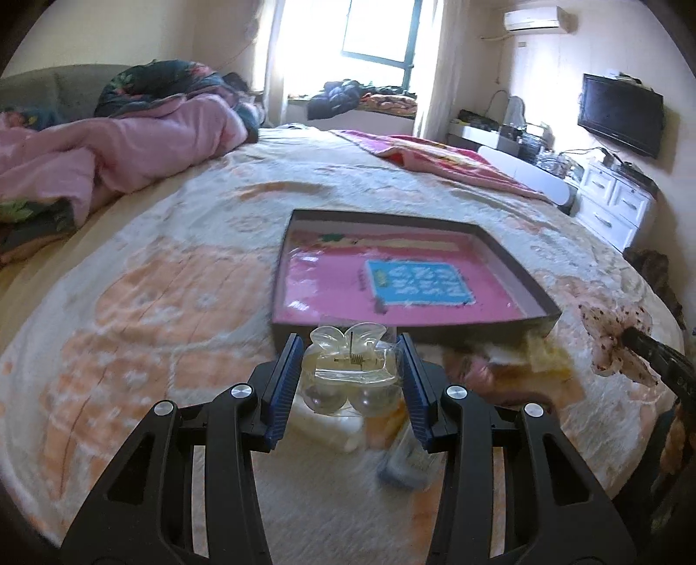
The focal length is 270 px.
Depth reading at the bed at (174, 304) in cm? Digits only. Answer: 23.2
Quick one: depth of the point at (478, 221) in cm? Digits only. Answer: 52.9
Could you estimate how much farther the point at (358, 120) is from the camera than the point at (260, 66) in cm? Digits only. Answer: 60.4
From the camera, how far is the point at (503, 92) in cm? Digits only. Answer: 205.3
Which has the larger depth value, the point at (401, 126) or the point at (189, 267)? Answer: point at (401, 126)
